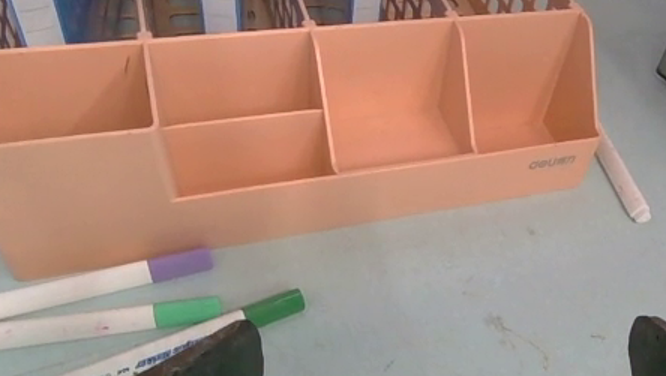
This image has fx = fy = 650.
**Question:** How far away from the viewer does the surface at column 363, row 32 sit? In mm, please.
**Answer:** 351

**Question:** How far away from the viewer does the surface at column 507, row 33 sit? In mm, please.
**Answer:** 373

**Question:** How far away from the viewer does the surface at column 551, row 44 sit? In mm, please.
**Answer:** 385

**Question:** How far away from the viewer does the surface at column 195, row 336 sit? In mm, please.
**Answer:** 321

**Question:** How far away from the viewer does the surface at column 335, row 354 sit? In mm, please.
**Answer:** 317

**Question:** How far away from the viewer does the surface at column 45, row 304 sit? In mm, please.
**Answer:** 330

